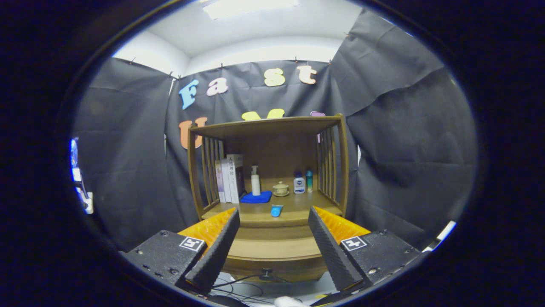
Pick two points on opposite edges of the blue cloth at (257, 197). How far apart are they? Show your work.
Actual size ≈ 15.4 cm
Endpoints: (240, 199), (271, 196)
Size in the image = √((271 − 240)² + (199 − 196)²) = 31 px
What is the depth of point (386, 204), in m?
0.606
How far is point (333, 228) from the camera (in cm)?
9.5
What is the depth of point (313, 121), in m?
0.446
